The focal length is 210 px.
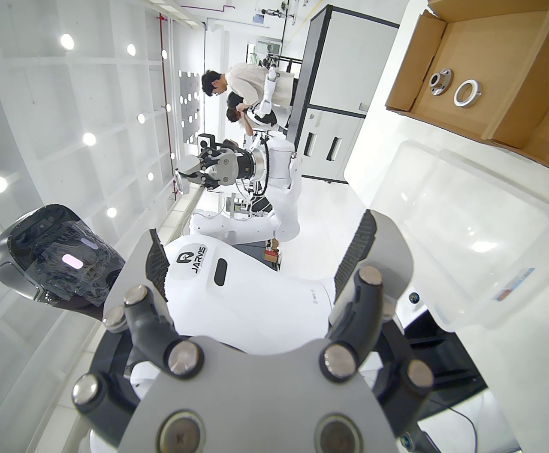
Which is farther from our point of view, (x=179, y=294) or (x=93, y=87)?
(x=93, y=87)

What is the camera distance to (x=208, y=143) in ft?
1.545

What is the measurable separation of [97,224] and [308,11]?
19.275ft

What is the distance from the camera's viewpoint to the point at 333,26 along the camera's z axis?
2.510 ft

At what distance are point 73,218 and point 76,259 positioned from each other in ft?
0.305

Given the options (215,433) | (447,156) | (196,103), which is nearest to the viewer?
(215,433)

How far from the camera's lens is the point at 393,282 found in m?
0.076

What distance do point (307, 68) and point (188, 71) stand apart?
609.3cm

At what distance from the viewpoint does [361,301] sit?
6.8 cm

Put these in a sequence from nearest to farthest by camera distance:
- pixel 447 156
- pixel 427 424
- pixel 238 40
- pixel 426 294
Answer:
pixel 426 294
pixel 447 156
pixel 427 424
pixel 238 40

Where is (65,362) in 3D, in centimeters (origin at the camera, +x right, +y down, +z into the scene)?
(-345.0, 250.1, 340.8)

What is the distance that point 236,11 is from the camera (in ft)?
15.155

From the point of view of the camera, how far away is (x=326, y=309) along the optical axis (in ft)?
1.487

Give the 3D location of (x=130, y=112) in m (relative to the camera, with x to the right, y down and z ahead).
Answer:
(-2.855, -2.343, 4.387)

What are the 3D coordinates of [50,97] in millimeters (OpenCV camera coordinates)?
(-3068, -1789, 2785)

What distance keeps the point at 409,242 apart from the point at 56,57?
15.234 ft

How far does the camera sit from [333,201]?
2984 mm

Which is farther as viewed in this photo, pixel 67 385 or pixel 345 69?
pixel 67 385

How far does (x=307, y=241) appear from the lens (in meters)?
3.688

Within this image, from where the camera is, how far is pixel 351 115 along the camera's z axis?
3.136ft

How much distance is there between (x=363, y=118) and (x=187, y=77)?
6271 millimetres

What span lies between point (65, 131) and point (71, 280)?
4171 millimetres

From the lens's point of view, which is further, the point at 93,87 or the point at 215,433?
the point at 93,87
